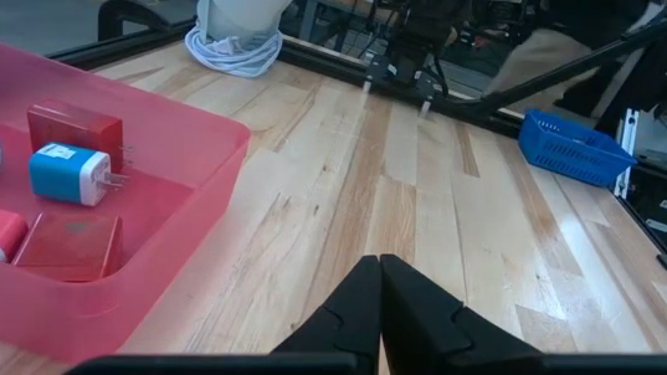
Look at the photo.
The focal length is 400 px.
Let me check the distance from the surface at column 352, row 190 to the surface at column 558, row 52. Give it in centimeters.
Answer: 48.7 centimeters
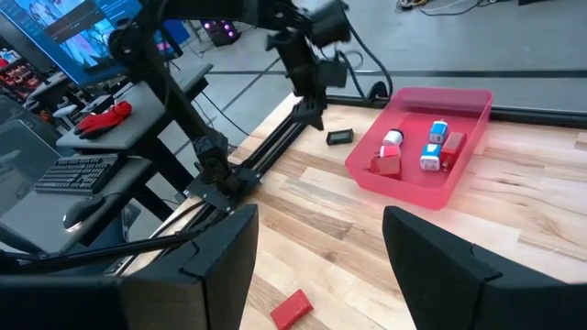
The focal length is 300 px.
Let me check the distance from the surface at column 305, row 106 to the surface at column 399, row 120. Give it in centimeters.
Answer: 24.6 centimeters
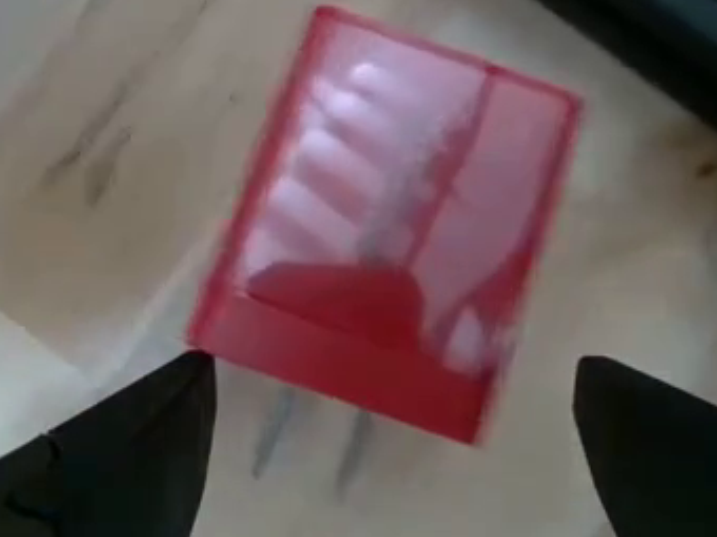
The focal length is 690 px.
Let me check the distance from the surface at column 106, row 407 to the surface at column 34, row 375. Give it in centimeters.
Answer: 4.9 centimeters
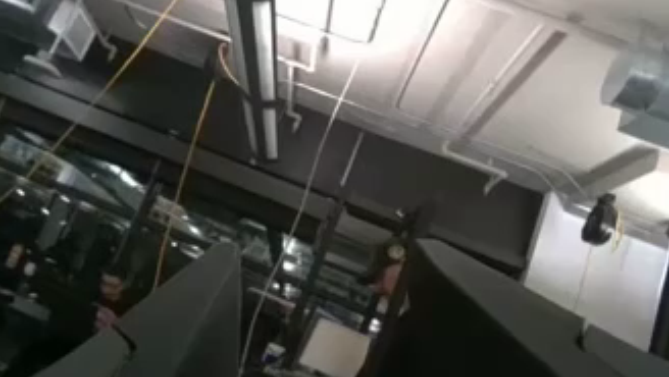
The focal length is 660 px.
Let me check the distance from the surface at column 572, row 131 to the surface at column 492, row 343. Give it in centimeters.
Answer: 446.8 centimeters
